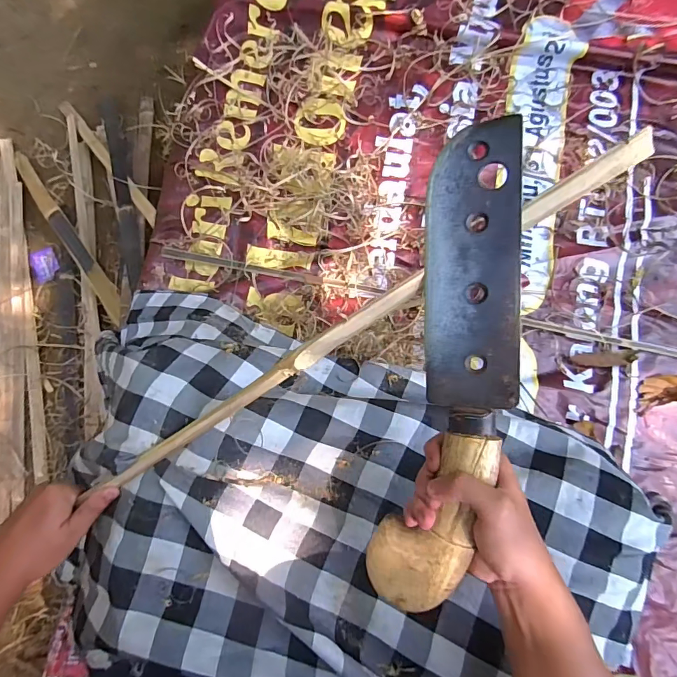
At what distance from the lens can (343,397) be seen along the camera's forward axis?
43.7 centimetres

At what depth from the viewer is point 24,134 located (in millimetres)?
1063

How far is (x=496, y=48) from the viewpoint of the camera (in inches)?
26.54

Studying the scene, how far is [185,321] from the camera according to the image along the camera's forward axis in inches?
22.17

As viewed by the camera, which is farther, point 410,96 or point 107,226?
point 107,226

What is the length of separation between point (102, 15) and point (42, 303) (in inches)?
31.98

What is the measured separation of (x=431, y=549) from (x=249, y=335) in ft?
1.167

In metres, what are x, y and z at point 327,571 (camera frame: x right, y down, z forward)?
(-0.011, 0.222, 0.401)

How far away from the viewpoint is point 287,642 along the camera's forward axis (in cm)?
38.4

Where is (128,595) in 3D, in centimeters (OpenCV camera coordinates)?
(-18.7, 22.8, 37.4)

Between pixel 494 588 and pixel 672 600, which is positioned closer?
pixel 494 588

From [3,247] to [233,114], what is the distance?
74.7cm

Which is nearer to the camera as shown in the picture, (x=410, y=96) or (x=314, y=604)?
(x=314, y=604)

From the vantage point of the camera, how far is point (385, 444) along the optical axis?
1.438 ft

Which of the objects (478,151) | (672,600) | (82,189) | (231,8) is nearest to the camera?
(478,151)

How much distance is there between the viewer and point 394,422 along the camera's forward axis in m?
0.428

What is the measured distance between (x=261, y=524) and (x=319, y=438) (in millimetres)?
96

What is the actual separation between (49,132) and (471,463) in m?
1.275

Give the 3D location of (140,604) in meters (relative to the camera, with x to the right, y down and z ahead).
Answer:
(-0.175, 0.235, 0.372)

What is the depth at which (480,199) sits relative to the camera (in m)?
0.312

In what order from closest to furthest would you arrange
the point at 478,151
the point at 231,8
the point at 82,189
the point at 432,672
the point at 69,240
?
the point at 478,151 → the point at 432,672 → the point at 231,8 → the point at 69,240 → the point at 82,189

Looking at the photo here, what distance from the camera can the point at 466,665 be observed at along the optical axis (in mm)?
376

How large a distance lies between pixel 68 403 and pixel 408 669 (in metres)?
0.938
